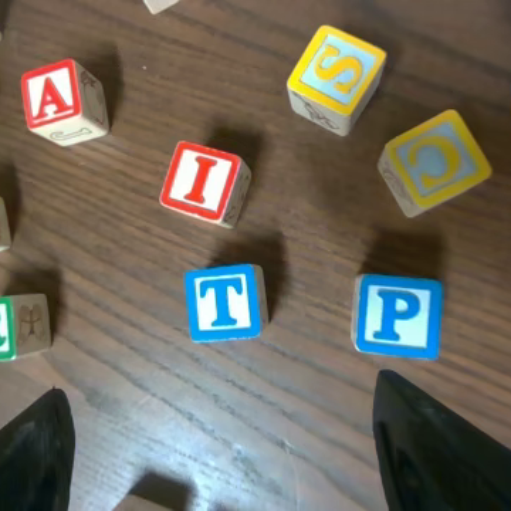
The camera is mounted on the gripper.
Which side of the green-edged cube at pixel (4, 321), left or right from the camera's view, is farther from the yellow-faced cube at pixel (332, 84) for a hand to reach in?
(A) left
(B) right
A
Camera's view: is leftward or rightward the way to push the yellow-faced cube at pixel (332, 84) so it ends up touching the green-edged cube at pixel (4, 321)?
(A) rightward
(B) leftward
B
